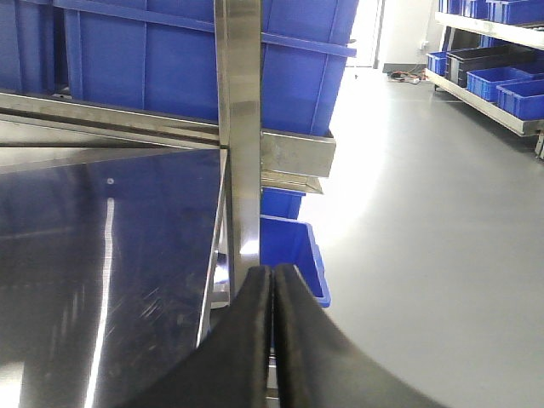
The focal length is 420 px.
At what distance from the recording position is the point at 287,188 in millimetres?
784

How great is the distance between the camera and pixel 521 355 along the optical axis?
1.33 meters

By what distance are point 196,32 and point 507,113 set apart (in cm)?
284.9

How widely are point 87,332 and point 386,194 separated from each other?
2.13 m

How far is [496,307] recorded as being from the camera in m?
1.52

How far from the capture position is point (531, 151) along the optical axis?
289.7cm

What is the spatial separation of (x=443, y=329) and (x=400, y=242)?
527 mm

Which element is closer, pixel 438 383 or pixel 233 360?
pixel 233 360

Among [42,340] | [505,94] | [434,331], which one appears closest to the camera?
[42,340]

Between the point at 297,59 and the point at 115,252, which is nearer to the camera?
the point at 115,252

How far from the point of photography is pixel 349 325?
142.3cm

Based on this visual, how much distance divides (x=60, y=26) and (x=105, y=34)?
95 mm

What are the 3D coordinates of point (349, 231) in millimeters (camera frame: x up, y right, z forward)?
(-126, 358, 1955)

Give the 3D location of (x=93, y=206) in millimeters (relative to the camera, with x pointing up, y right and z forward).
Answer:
(-3, -205, 486)

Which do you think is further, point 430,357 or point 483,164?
point 483,164

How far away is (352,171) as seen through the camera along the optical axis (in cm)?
257.7

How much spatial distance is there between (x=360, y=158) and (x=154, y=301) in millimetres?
2536

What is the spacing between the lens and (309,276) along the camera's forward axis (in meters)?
1.11

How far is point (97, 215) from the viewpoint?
0.47 m

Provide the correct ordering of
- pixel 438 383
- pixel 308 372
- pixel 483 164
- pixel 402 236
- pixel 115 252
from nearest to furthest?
pixel 308 372
pixel 115 252
pixel 438 383
pixel 402 236
pixel 483 164

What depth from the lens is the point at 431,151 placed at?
2.90 meters

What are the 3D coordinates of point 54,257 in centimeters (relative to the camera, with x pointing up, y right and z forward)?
(-5.0, -20.3, 39.8)

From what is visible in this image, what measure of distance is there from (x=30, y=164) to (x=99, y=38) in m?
0.23
